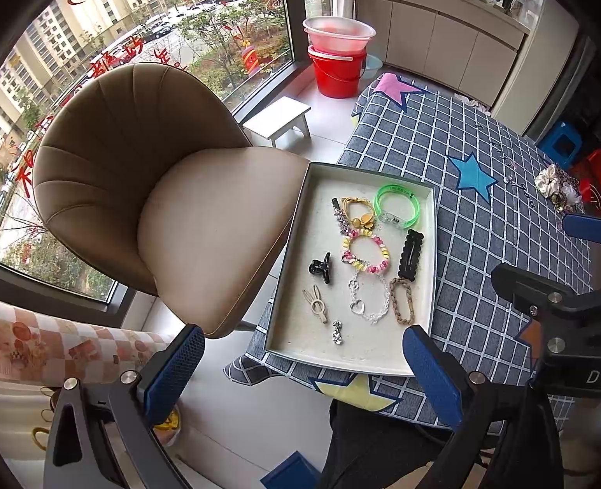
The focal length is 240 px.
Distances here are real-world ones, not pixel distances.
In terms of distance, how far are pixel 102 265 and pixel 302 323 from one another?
436 mm

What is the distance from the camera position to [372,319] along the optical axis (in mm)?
310

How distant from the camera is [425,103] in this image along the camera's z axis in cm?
47.9

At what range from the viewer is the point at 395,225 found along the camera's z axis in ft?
1.162

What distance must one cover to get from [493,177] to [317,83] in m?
1.291

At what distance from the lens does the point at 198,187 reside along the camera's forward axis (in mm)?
584

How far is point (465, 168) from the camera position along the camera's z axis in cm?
39.7

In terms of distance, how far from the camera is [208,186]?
1.906 ft

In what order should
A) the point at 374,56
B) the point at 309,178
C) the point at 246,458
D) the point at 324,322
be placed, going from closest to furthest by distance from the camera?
the point at 324,322, the point at 309,178, the point at 246,458, the point at 374,56

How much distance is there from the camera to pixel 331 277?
339 millimetres

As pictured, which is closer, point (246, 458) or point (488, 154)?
point (488, 154)

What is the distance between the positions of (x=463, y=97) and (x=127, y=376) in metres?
2.113

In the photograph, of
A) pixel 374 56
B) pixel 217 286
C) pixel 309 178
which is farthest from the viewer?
pixel 374 56

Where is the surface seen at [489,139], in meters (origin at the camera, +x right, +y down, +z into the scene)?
(0.478, -0.277, 0.427)

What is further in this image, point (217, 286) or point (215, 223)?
point (215, 223)

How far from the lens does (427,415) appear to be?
0.250 metres

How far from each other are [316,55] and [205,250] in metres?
1.225

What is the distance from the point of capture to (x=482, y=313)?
0.296 meters

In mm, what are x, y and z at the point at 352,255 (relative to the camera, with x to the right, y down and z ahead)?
(75, 16, 341)

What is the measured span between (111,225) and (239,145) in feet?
1.357

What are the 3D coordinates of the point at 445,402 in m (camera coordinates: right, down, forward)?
(0.053, 0.056, 0.061)

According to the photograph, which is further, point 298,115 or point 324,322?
point 298,115

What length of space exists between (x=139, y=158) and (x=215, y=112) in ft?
0.803
